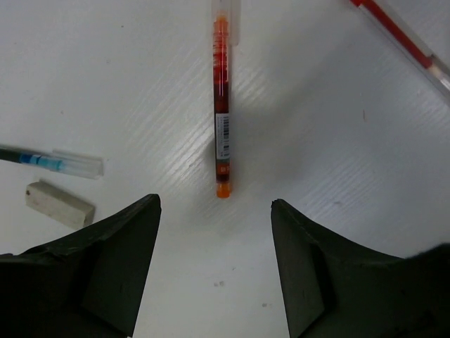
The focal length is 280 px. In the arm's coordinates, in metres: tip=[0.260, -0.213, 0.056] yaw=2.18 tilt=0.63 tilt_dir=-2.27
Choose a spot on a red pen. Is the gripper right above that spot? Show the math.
Red pen: at (401, 32)
Going straight down, the gripper lands at: (226, 181)
Error right in the picture ≈ 0.095 m
Error up in the picture ≈ 0.090 m
Picture right, in the arm's axes = (cos(yaw), sin(yaw)) = (cos(2.18), sin(2.18)) = (-0.572, 0.820)
Picture up, in the arm's axes = (-sin(yaw), cos(yaw)) = (-0.820, -0.572)
Move = error right × picture right + error up × picture up = 0.095 × (-0.572, 0.820) + 0.090 × (-0.820, -0.572) = (-0.128, 0.026) m
Goal = tip + move = (0.260, -0.213) + (-0.128, 0.026) = (0.132, -0.187) m
Length of the move = √((-0.128)² + 0.026²) = 0.131 m
Lined up (within 0.02 m)? 0.131 ≥ 0.02, so no
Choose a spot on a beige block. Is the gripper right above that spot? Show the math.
Beige block: at (60, 204)
Going straight down, the gripper lands at: (226, 181)
Error right in the picture ≈ -0.137 m
Error up in the picture ≈ -0.031 m
Picture right, in the arm's axes = (cos(yaw), sin(yaw)) = (cos(2.18), sin(2.18)) = (-0.572, 0.820)
Picture up, in the arm's axes = (-sin(yaw), cos(yaw)) = (-0.820, -0.572)
Move = error right × picture right + error up × picture up = -0.137 × (-0.572, 0.820) + (-0.031) × (-0.820, -0.572) = (0.104, -0.095) m
Goal = tip + move = (0.260, -0.213) + (0.104, -0.095) = (0.364, -0.308) m
Length of the move = √(0.104² + (-0.095)²) = 0.141 m
Lined up (within 0.02 m)? 0.141 ≥ 0.02, so no
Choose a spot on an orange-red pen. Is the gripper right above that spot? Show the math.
Orange-red pen: at (223, 105)
Going straight down, the gripper lands at: (226, 181)
Error right in the picture ≈ -0.002 m
Error up in the picture ≈ 0.049 m
Picture right, in the arm's axes = (cos(yaw), sin(yaw)) = (cos(2.18), sin(2.18)) = (-0.572, 0.820)
Picture up, in the arm's axes = (-sin(yaw), cos(yaw)) = (-0.820, -0.572)
Move = error right × picture right + error up × picture up = -0.002 × (-0.572, 0.820) + 0.049 × (-0.820, -0.572) = (-0.039, -0.030) m
Goal = tip + move = (0.260, -0.213) + (-0.039, -0.030) = (0.221, -0.243) m
Length of the move = √((-0.039)² + (-0.030)²) = 0.049 m
Lined up (within 0.02 m)? 0.049 ≥ 0.02, so no
